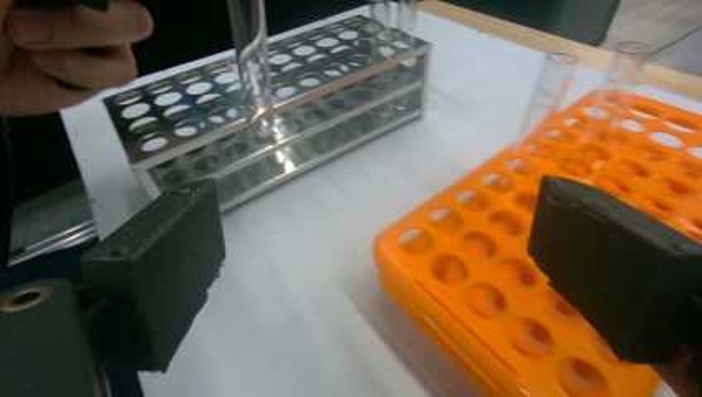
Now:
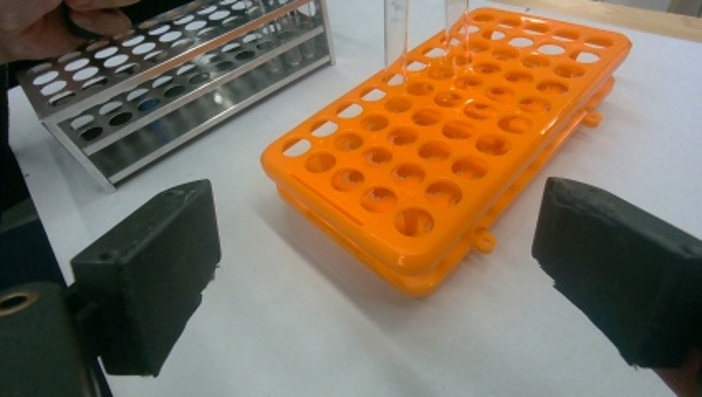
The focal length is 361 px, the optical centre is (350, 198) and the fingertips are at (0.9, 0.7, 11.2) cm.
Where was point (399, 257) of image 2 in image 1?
out of view
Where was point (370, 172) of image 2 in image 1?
[515, 296]
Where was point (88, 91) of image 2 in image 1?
[181, 136]
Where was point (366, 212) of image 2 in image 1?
[521, 357]
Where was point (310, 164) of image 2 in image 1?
[437, 269]
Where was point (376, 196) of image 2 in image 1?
[530, 334]
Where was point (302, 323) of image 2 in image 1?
out of view
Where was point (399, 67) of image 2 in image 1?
[521, 149]
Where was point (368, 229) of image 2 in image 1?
[525, 382]
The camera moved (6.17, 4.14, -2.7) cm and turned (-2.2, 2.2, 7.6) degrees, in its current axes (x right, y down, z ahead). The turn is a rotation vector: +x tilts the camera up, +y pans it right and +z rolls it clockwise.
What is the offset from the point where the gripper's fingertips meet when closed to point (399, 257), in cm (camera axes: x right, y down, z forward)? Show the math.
Same point in image 1: out of view, so can't triangulate
Depth ≈ 15.7 cm
Right of the camera = (x - centre x) * depth / focal length = (399 - 350) * 15.7 / 361 = 2.1 cm
Down from the camera = (y - centre y) * depth / focal length = (257 - 198) * 15.7 / 361 = 2.6 cm
Offset = (right, down, depth) - fingertips = (2.1, 2.6, 15.7) - (0.9, 0.7, 11.2) = (1.2, 1.9, 4.5) cm
Between the fingers? no
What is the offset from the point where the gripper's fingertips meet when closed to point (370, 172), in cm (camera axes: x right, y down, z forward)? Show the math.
Same point in image 1: (515, 296)
Lens distortion: small
Without the rotation = (515, 296) rotated by (2.2, -2.2, -7.6) degrees = (507, 259)
Disparity in x = 507 - 370 = 137 px
Pixels from centre = 507 - 350 = 157 px
Depth = (focal length * move right - pixels from centre * move ahead) / disparity = (361 * 6.17 - 157 * (-2.7)) / 137 = (2227.37 - (-423.9)) / 137 = 2651.27 / 137 = 19.4 cm
Right of the camera = (x - centre x) * depth / focal length = (370 - 350) * 19.4 / 361 = 1.1 cm
Down from the camera = (y - centre y) * depth / focal length = (172 - 198) * 19.4 / 361 = -1.4 cm
Offset = (right, down, depth) - fingertips = (1.1, -1.4, 19.4) - (0.9, 0.7, 11.2) = (0.2, -2.1, 8.2) cm
Between the fingers? no
